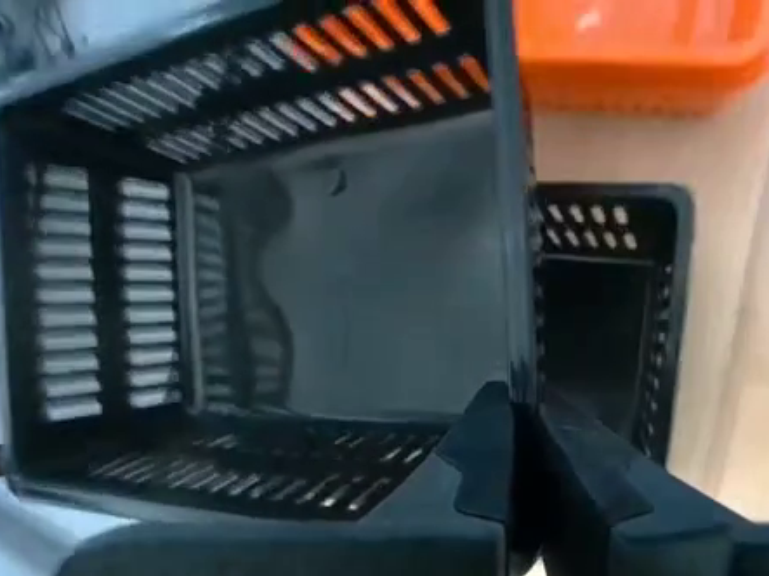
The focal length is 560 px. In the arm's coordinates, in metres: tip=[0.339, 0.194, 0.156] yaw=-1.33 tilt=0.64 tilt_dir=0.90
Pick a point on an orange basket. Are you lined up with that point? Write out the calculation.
Orange basket: pixel (620, 54)
Going straight down, the gripper lands at: (630, 406)
Gap right in the picture ≈ 0.012 m
Gap up in the picture ≈ 0.116 m
Picture right, in the arm's axes = (cos(yaw), sin(yaw)) = (cos(-1.33), sin(-1.33)) = (0.238, -0.971)
Picture up, in the arm's axes = (-sin(yaw), cos(yaw)) = (0.971, 0.238)
Move = gap right × picture right + gap up × picture up = 0.012 × (0.238, -0.971) + 0.116 × (0.971, 0.238) = (0.115, 0.016) m
New position = tip + move = (0.339, 0.194) + (0.115, 0.016) = (0.454, 0.210) m
Distance to move = √(0.115² + 0.016²) = 0.116 m
Lined up (within 0.02 m)? 0.116 ≥ 0.02, so no
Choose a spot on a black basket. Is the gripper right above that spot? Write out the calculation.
Black basket: pixel (620, 301)
Going straight down, the gripper lands at: (630, 406)
Gap right in the picture ≈ -0.002 m
Gap up in the picture ≈ 0.044 m
Picture right, in the arm's axes = (cos(yaw), sin(yaw)) = (cos(-1.33), sin(-1.33)) = (0.238, -0.971)
Picture up, in the arm's axes = (-sin(yaw), cos(yaw)) = (0.971, 0.238)
Move = gap right × picture right + gap up × picture up = -0.002 × (0.238, -0.971) + 0.044 × (0.971, 0.238) = (0.042, 0.012) m
New position = tip + move = (0.339, 0.194) + (0.042, 0.012) = (0.381, 0.206) m
Distance to move = √(0.042² + 0.012²) = 0.044 m
Lined up (within 0.02 m)? 0.044 ≥ 0.02, so no
